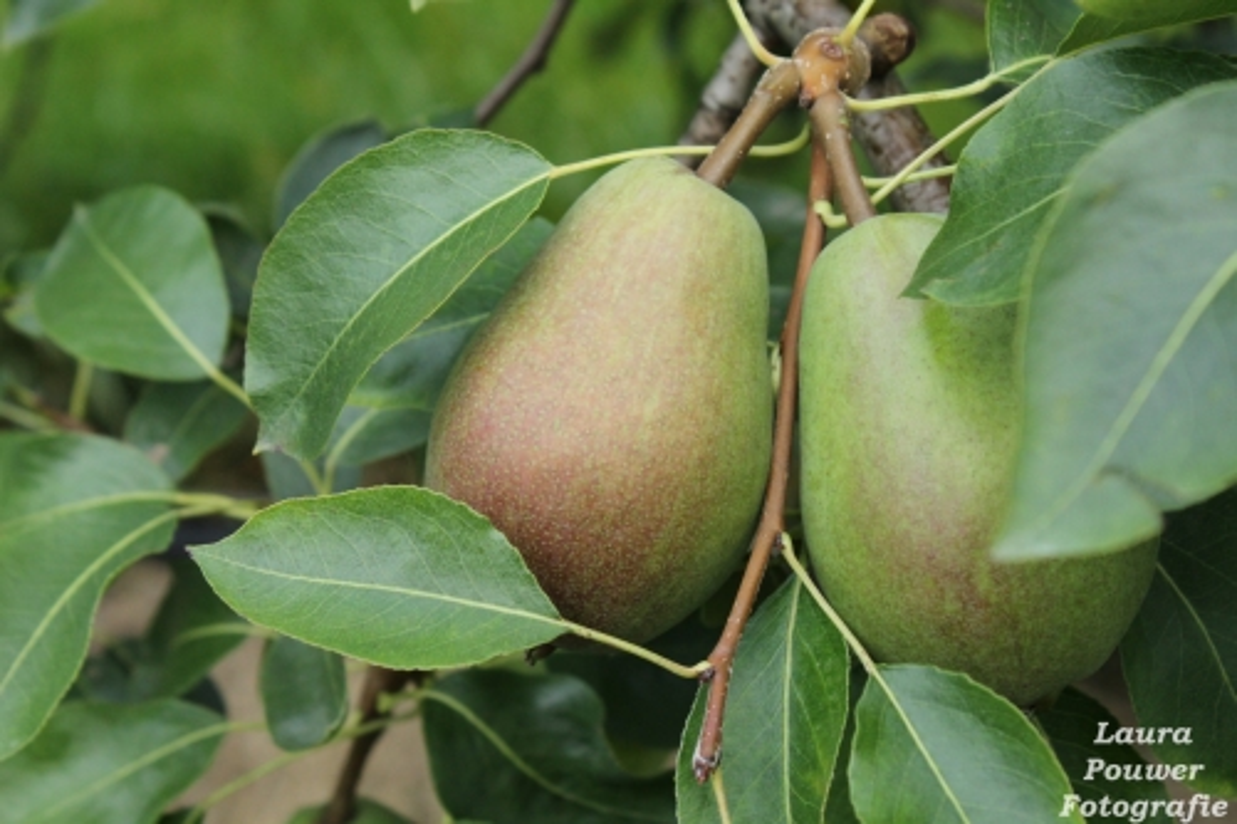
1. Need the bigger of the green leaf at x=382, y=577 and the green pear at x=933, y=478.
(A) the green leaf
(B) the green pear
(B)
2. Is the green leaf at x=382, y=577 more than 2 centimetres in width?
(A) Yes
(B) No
(A)
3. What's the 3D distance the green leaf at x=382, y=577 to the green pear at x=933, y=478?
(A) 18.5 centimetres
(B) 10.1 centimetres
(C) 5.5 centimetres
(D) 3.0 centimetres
(B)
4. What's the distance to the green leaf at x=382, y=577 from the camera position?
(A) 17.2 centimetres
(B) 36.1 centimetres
(B)
